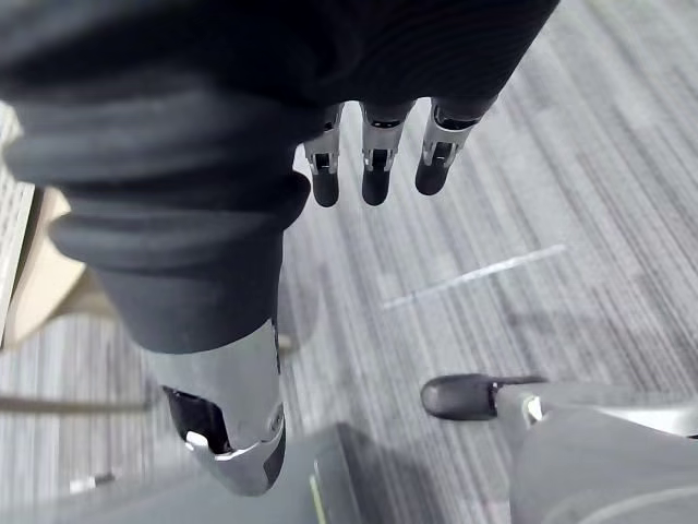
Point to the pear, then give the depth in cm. I'd need a view that shows the pear, and this one doesn't.
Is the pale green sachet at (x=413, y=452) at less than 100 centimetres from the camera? I can't answer that: there isn't a pale green sachet in the photo.
Point to the floor, then give the depth in cm. (x=525, y=164), 59.8 centimetres
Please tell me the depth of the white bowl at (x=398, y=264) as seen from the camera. I can't tell, because I don't see any white bowl.
